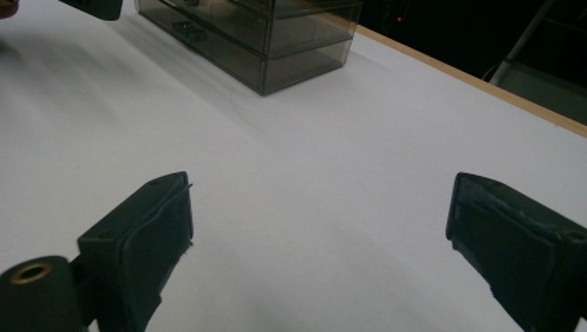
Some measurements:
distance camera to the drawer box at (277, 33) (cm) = 25
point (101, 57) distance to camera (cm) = 28
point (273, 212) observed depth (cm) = 18
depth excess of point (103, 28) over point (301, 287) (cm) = 18
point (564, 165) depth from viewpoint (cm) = 28
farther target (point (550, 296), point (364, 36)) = point (364, 36)
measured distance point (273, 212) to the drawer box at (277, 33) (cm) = 15
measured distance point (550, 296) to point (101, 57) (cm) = 35
